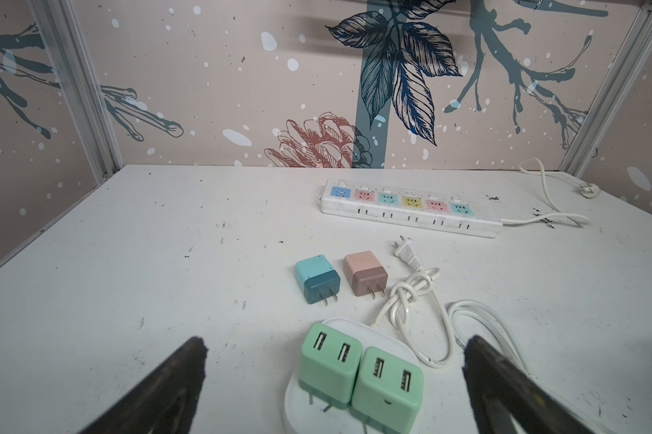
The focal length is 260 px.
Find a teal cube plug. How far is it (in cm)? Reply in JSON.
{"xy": [331, 351], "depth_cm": 17.8}
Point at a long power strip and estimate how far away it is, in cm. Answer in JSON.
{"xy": [423, 209], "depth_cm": 43.8}
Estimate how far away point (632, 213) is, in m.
0.558
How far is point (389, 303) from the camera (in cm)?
28.9
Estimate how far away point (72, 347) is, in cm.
23.9
